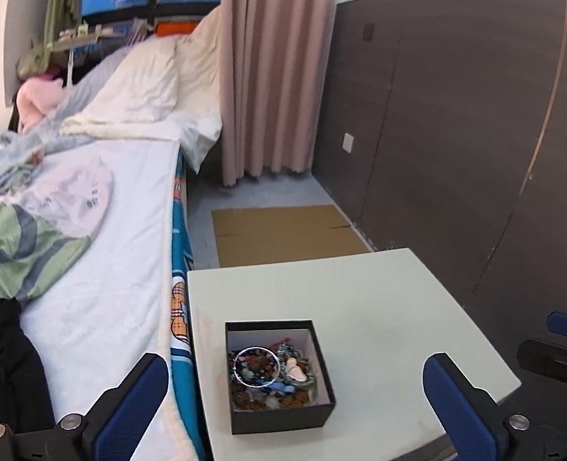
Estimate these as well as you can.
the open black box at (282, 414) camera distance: 25.8 cm
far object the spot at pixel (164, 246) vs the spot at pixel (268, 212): the spot at pixel (268, 212)
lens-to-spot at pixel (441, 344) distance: 40.4 cm
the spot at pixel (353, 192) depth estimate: 157.4 cm
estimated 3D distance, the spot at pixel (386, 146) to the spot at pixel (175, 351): 119.4 cm
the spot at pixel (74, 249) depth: 48.6 cm
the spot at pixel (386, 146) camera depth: 126.4 cm
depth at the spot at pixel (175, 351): 36.4 cm
